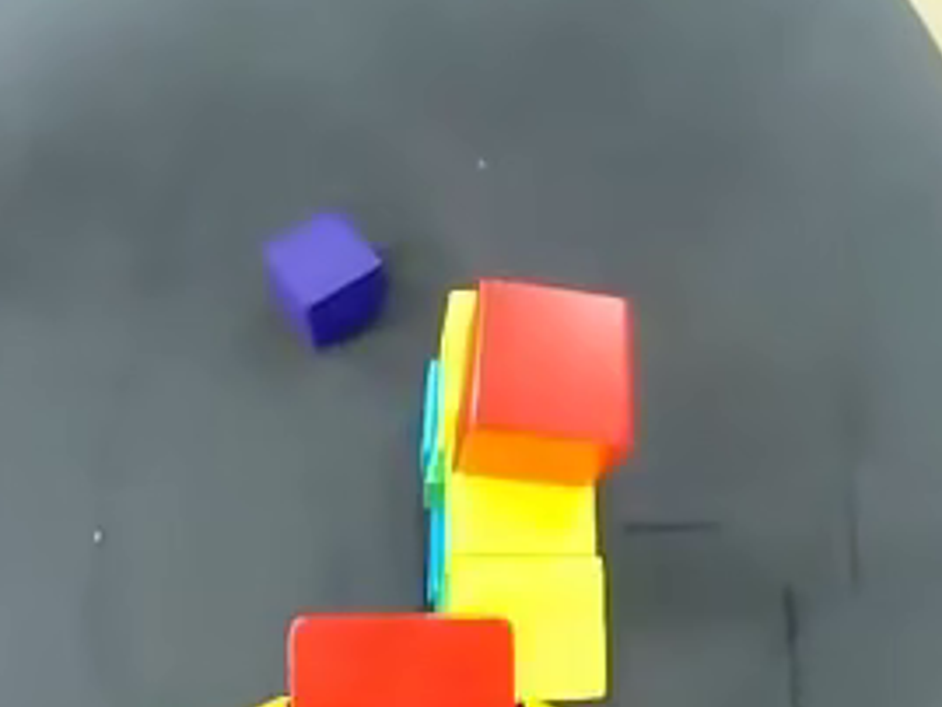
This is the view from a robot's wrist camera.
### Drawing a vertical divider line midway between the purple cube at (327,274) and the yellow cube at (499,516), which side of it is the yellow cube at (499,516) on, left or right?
right

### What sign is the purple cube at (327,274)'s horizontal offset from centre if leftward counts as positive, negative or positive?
positive

